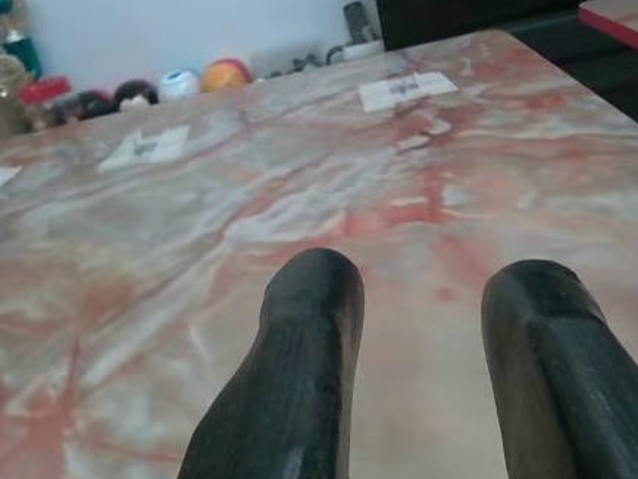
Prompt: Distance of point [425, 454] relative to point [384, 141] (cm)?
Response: 34.8 centimeters

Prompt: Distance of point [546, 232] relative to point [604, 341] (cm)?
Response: 28.0 centimeters

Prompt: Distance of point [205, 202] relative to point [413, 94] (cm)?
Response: 26.2 centimeters

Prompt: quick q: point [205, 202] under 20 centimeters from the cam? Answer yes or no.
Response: no

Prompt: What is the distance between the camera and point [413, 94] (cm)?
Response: 62.6 centimeters

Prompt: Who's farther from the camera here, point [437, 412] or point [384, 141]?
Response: point [384, 141]

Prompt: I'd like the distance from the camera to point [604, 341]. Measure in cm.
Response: 7.2 centimeters

